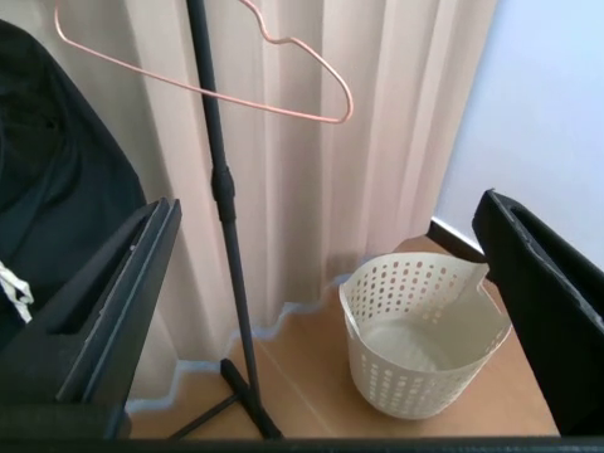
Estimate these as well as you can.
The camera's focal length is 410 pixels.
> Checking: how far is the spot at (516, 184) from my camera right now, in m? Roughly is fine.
1.29
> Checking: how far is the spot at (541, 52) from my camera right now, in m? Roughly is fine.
1.08
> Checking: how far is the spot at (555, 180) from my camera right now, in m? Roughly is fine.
1.20
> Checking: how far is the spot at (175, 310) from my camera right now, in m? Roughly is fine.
1.09
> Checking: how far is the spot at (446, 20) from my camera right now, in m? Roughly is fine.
1.01
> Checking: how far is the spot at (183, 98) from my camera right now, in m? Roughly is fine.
0.75
